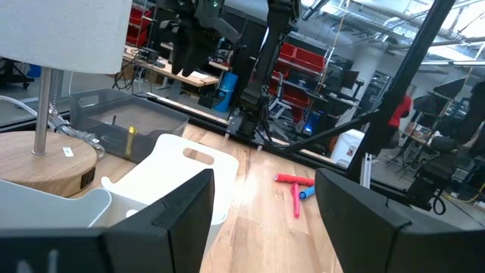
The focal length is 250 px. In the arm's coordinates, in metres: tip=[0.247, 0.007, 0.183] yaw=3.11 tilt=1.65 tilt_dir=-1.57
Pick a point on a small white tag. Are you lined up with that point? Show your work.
Small white tag: pixel (67, 152)
Where the gripper would land, going straight down: below the picture
Error right in the picture: about -0.232 m
Error up in the picture: about 0.238 m
Picture right, in the arm's axes = (cos(yaw), sin(yaw)) = (cos(3.11), sin(3.11)) = (-1.000, 0.032)
Picture up, in the arm's axes = (-sin(yaw), cos(yaw)) = (-0.032, -1.000)
Move = error right * picture right + error up * picture up = -0.232 * (-1.000, 0.032) + 0.238 * (-0.032, -1.000) = (0.224, -0.245) m
Goal = tip + move = (0.247, 0.007) + (0.224, -0.245) = (0.471, -0.238) m
Distance to move = sqrt(0.224^2 + (-0.245)^2) = 0.332 m
Lined up (within 0.02 m)? 0.332 >= 0.02, so no
